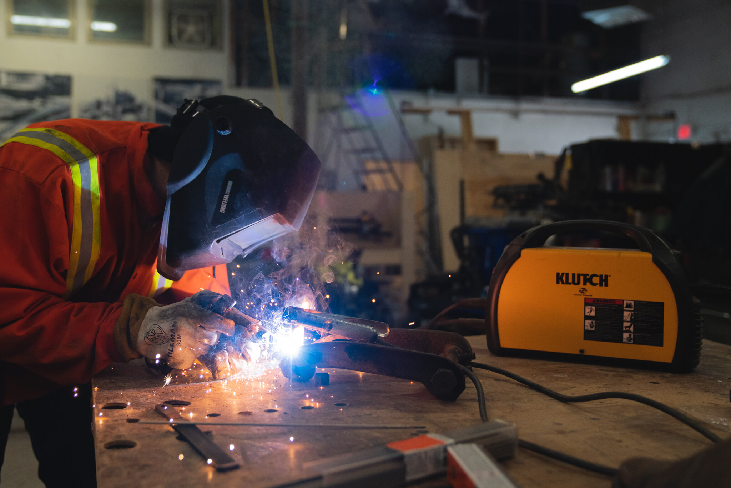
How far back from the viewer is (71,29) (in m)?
7.80

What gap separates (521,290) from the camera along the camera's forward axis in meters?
1.27

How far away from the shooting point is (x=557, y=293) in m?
1.23

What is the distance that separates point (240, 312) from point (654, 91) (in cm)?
1348

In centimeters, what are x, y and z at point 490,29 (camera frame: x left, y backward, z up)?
(-278, -1112, 476)

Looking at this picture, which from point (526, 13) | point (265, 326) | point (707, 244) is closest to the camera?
point (265, 326)

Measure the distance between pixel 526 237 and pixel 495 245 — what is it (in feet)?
12.3

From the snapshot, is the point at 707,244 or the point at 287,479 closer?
the point at 287,479

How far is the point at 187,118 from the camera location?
49.0 inches

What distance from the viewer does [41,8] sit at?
7707mm

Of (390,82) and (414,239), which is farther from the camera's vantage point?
(390,82)

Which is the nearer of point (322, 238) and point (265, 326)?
point (265, 326)

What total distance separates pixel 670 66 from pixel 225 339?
532 inches

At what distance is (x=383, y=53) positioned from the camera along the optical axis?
9.45m

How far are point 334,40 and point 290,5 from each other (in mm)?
1503

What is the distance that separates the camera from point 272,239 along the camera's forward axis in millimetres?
1338

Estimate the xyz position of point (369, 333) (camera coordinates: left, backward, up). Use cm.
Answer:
(-1, -109, -19)

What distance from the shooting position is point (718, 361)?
126 cm

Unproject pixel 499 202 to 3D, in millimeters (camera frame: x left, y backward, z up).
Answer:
(-1755, -6547, 548)

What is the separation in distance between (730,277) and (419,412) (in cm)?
511

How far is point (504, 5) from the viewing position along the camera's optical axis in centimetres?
1127

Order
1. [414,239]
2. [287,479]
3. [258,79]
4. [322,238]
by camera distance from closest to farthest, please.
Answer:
[287,479], [322,238], [414,239], [258,79]

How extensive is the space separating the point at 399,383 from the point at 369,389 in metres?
0.07
